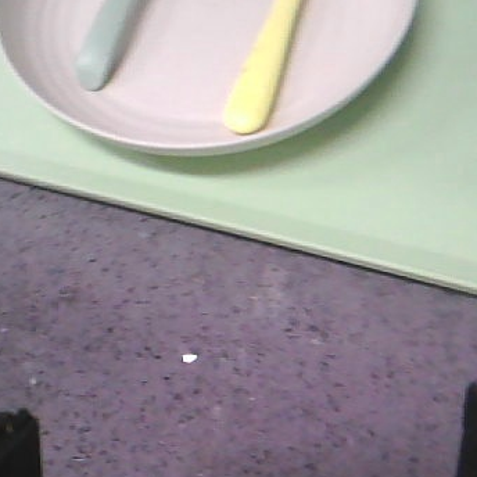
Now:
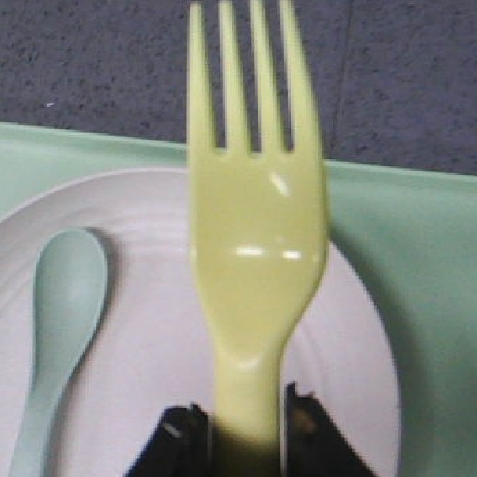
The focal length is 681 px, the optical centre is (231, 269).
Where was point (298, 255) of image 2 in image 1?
out of view
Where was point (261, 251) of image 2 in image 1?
out of view
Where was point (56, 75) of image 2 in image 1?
out of view
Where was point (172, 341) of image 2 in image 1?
out of view
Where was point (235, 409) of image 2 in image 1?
moved
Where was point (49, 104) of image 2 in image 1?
out of view
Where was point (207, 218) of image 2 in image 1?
out of view
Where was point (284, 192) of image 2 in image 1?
out of view
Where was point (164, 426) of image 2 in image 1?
on the gripper
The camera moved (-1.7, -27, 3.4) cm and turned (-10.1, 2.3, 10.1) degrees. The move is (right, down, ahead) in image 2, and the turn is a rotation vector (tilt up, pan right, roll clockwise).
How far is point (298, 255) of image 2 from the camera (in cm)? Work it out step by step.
Same point in image 1: out of view, so can't triangulate
Depth by eye ≈ 11.4 cm
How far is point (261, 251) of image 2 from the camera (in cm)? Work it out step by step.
Same point in image 1: out of view, so can't triangulate
Depth by eye ≈ 11.4 cm
